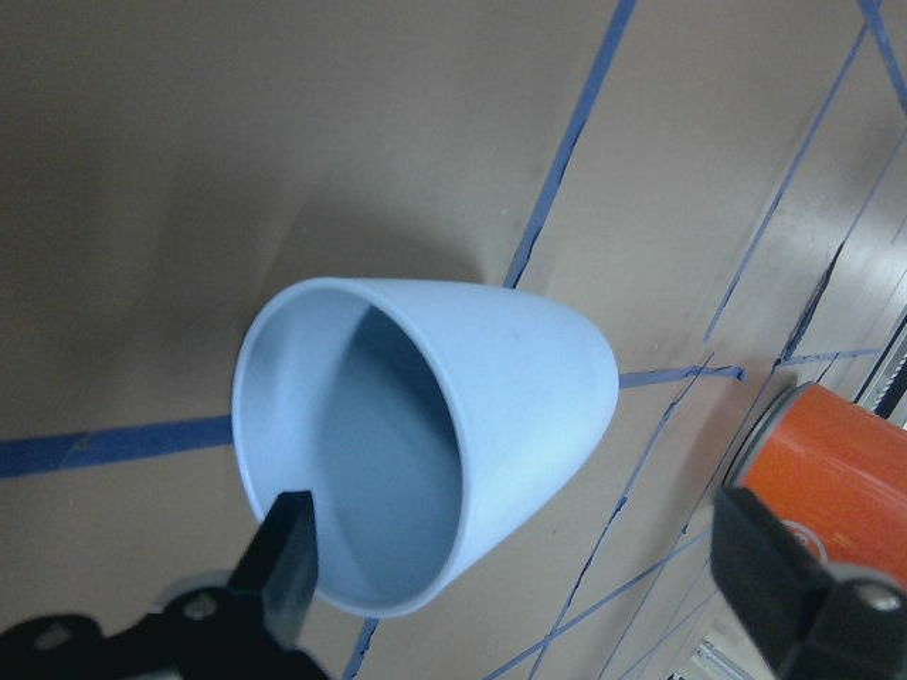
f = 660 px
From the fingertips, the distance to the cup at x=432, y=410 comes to 3 inches.
